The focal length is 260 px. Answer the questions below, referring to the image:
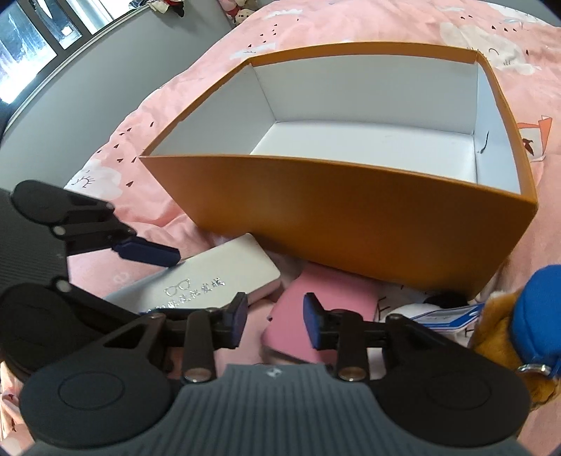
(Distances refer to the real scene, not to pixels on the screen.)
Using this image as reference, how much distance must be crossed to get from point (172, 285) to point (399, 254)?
15.0 centimetres

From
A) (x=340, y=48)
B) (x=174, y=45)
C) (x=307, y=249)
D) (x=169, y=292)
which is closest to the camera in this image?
(x=169, y=292)

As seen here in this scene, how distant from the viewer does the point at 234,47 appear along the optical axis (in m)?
0.620

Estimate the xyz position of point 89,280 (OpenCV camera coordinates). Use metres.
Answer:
(-0.181, 0.043, 0.206)

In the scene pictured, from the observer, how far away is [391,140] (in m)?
0.276

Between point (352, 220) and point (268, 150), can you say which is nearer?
point (352, 220)

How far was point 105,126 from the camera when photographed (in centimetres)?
109.3

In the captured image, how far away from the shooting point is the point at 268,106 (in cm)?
35.9

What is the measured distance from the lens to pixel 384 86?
0.830 ft

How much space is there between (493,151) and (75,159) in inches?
58.74

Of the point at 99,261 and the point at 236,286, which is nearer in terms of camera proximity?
the point at 236,286

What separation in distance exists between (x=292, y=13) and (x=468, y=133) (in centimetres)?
79.5

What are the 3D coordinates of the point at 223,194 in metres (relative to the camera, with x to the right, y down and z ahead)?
(-0.039, -0.031, 0.193)

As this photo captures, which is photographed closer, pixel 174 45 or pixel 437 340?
pixel 437 340

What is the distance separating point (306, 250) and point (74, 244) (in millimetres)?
164

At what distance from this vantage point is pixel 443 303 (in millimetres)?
156

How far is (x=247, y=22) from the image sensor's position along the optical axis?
2.406 feet

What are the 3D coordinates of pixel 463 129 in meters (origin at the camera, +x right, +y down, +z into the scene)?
(0.228, -0.129, 0.239)

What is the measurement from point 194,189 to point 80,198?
3.90 inches

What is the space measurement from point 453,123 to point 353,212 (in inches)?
9.15

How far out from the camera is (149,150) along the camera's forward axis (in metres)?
0.221

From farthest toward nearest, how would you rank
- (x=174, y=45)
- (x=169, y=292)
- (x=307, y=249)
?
(x=174, y=45), (x=307, y=249), (x=169, y=292)

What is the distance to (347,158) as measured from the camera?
11.25 inches
